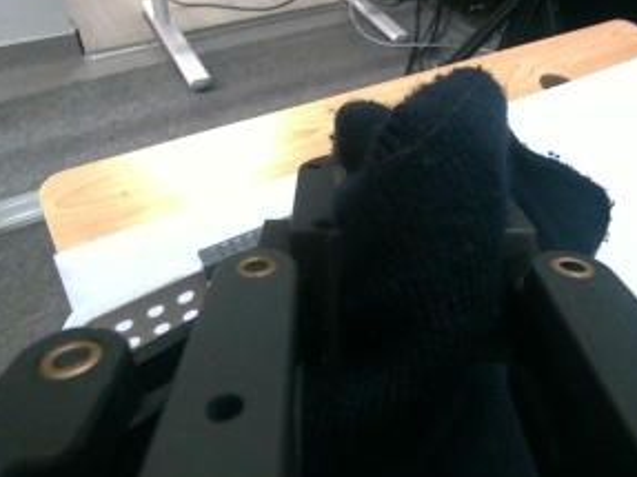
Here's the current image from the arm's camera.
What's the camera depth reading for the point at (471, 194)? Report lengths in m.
0.08 m
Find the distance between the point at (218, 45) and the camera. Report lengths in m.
1.64 m
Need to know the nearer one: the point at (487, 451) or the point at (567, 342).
the point at (567, 342)
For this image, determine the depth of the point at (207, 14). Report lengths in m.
1.75 m
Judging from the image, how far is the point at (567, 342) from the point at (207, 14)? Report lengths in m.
1.92 m
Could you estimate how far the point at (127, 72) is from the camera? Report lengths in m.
1.51 m
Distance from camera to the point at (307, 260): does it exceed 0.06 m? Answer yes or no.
yes
